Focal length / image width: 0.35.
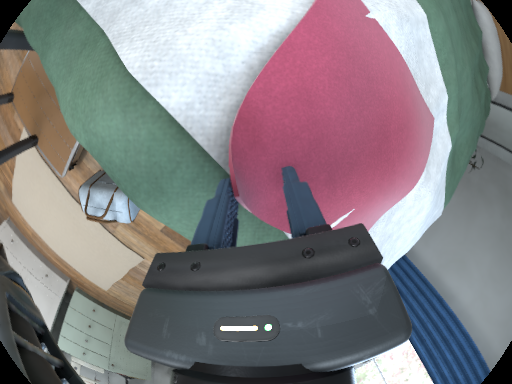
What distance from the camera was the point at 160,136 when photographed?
0.455 ft

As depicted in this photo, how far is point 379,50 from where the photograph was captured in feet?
0.426

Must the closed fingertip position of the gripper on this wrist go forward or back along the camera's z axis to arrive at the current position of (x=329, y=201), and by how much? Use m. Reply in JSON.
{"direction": "forward", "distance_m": 0.053}

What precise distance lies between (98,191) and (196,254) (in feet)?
2.526

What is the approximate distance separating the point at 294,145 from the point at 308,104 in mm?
44

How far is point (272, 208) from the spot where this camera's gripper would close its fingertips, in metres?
0.049

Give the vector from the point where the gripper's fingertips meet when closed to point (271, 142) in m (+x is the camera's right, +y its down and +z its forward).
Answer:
(0.012, -0.042, 0.009)

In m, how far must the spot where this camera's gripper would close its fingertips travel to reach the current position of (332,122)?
0.105

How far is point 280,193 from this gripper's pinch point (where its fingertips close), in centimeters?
4.3

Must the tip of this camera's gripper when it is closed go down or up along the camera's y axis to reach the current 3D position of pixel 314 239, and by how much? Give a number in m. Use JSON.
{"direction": "down", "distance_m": 0.023}

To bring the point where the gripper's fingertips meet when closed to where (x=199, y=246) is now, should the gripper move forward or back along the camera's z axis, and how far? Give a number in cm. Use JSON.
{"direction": "back", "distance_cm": 6.9}

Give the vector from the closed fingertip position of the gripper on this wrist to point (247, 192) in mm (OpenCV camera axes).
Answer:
(-10, 5, 10)

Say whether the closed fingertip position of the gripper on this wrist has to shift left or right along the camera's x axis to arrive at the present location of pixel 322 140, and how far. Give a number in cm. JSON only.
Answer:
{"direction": "right", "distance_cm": 6.8}

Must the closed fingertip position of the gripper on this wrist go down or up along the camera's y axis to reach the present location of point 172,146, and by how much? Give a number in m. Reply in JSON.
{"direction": "up", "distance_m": 0.037}

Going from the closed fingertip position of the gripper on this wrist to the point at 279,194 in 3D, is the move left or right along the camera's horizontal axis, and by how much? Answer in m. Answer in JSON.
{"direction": "right", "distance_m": 0.023}

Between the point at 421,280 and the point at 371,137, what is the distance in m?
1.136

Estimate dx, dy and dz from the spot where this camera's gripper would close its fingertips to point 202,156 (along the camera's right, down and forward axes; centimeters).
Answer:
(-5.4, -2.9, 1.0)

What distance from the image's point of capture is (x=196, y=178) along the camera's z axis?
0.170 metres

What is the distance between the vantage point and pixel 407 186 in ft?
0.702

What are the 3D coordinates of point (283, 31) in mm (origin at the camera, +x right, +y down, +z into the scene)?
(26, -149, 117)
